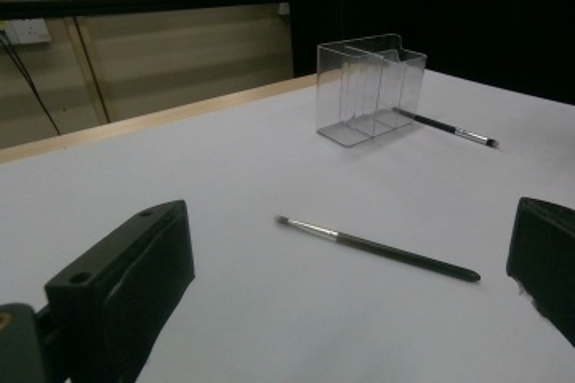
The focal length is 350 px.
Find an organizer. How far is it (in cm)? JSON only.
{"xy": [370, 72], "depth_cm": 35.7}
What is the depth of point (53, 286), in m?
0.06
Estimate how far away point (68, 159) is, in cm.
35.1
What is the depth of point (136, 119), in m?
0.49
